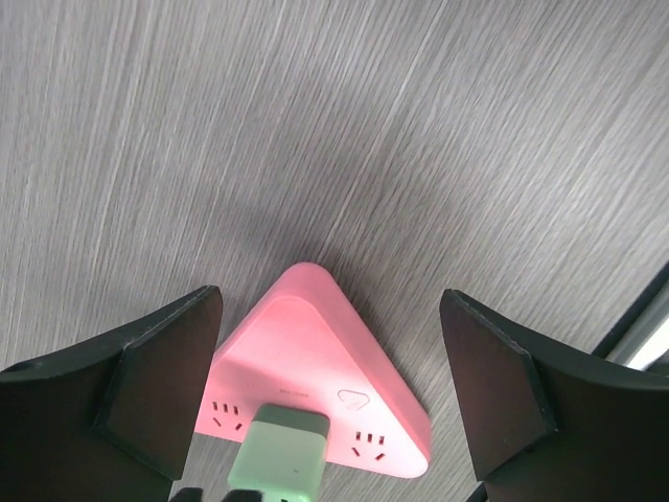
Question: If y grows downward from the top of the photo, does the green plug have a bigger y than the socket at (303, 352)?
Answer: yes

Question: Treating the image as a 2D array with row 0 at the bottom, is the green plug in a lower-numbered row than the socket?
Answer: yes

